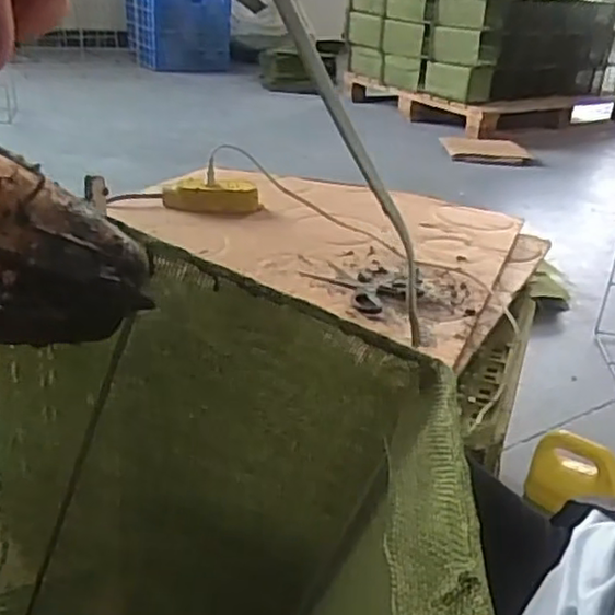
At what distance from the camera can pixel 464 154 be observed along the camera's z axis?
2.76 meters

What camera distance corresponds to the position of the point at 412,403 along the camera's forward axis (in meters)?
0.31

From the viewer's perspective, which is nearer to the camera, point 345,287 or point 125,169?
point 345,287

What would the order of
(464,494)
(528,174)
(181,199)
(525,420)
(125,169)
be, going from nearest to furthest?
(464,494) → (181,199) → (525,420) → (125,169) → (528,174)

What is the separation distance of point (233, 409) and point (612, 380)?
120.4 cm

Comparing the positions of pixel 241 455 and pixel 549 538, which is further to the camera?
pixel 549 538

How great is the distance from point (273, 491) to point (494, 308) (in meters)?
0.54

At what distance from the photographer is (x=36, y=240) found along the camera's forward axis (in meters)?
0.21

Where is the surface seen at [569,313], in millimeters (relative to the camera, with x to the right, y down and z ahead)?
(588, 14, 1651)

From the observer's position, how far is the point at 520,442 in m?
1.18

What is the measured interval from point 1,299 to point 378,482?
7.40 inches

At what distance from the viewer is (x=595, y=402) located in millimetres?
1302

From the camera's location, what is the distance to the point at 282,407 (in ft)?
1.07

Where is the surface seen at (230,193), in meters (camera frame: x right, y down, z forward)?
(-0.109, -0.161, 1.041)

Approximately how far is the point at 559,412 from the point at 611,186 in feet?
4.97

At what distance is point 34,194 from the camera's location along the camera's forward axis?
0.20 m

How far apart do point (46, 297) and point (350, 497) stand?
0.586ft

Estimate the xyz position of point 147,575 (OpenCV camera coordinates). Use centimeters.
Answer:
(-8.7, 14.5, 39.6)

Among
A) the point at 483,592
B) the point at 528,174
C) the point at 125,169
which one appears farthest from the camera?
the point at 528,174

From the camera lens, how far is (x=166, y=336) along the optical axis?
32.0 cm

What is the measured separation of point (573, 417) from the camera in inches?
49.79

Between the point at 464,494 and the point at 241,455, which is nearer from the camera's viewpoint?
the point at 464,494

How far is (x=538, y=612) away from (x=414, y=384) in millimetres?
167
